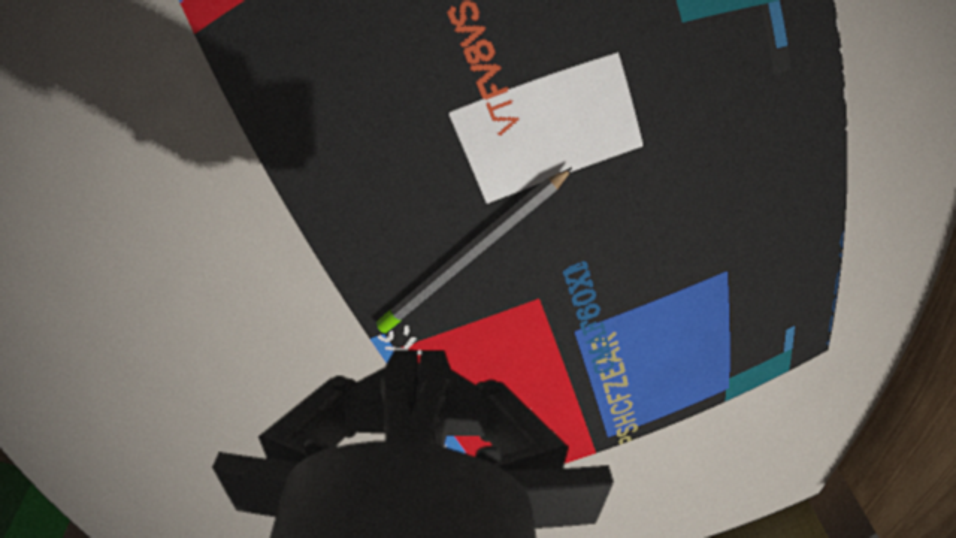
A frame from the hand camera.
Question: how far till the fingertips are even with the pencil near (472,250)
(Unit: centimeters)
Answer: 9.4 centimeters.

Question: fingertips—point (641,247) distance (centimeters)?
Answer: 15.4 centimeters.

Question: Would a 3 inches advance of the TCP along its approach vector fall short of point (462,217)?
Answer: Yes.

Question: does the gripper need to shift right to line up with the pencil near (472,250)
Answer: Yes.

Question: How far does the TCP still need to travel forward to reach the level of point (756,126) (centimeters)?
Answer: 10.3 centimeters.

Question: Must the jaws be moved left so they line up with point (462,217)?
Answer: No.

